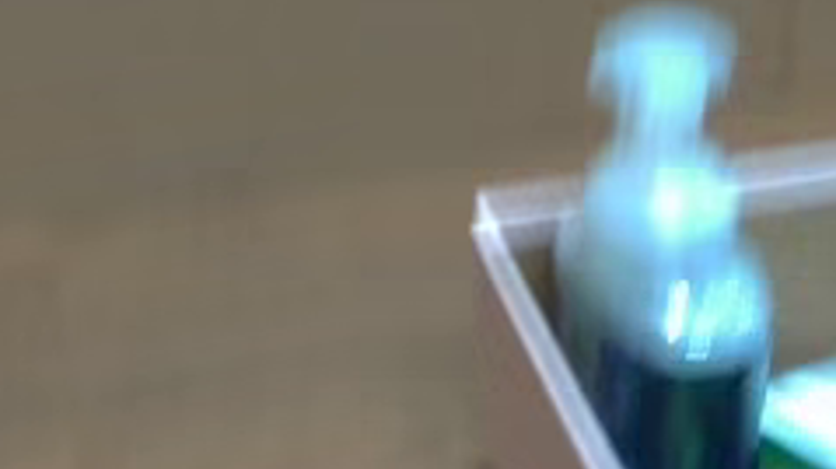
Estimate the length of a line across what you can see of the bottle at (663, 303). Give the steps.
Real span: about 5.7 cm
Edges: (559, 311), (769, 296)
Apparent span = sqrt((769 - 559)^2 + (311 - 296)^2) = 211 px
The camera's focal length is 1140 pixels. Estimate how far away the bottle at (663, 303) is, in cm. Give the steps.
Depth = focal length * real span / apparent span = 1140 * 5.7 / 211 = 30.8 cm
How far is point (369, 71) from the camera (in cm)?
61.8
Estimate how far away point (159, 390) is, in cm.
47.2
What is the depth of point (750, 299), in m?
0.30
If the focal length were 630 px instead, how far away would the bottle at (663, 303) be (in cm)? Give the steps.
Depth = focal length * real span / apparent span = 630 * 5.7 / 211 = 17.0 cm
